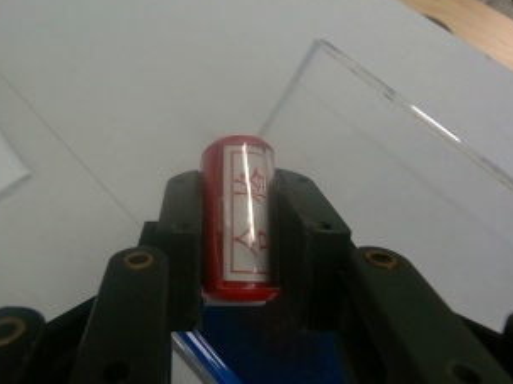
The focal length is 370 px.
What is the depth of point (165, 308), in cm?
5.8
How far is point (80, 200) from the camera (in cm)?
21.2
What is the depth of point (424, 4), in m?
0.350
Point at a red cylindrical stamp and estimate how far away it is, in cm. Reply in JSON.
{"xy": [237, 158], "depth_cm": 9.6}
